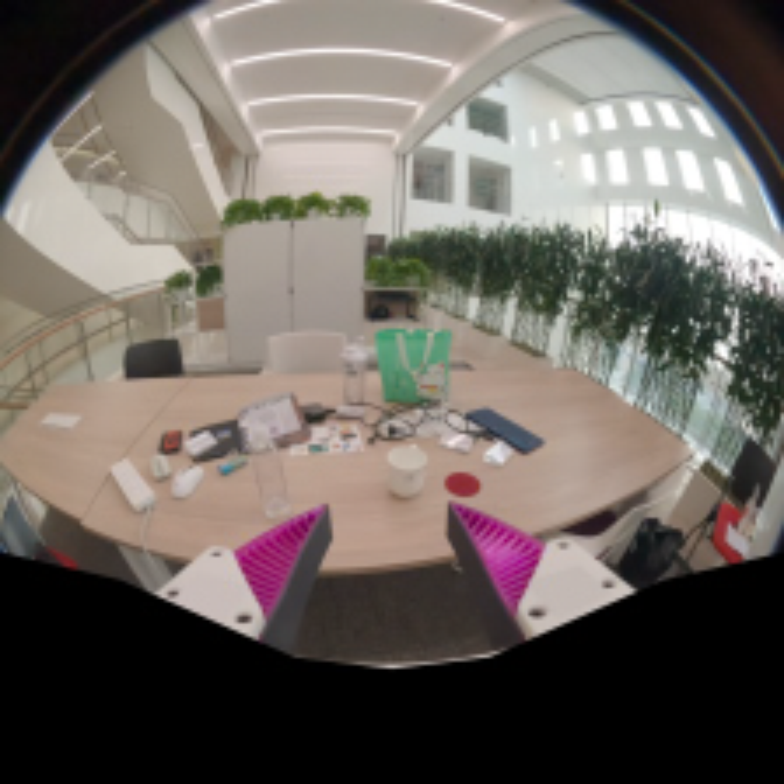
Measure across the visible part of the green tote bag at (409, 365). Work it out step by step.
Physical size ≈ 23.9 cm
Opposite edges: (379, 365), (446, 365)
Size in pixels = 446 - 379 = 67 px
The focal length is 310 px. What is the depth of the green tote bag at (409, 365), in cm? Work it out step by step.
Depth = focal length · physical size / size in pixels = 310 · 23.9 / 67 = 110.6 cm
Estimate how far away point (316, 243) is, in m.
2.93
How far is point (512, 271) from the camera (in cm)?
336.5
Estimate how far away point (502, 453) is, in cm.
83.0
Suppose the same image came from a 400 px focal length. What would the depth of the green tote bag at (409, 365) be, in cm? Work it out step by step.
Depth = focal length · physical size / size in pixels = 400 · 23.9 / 67 = 142.7 cm
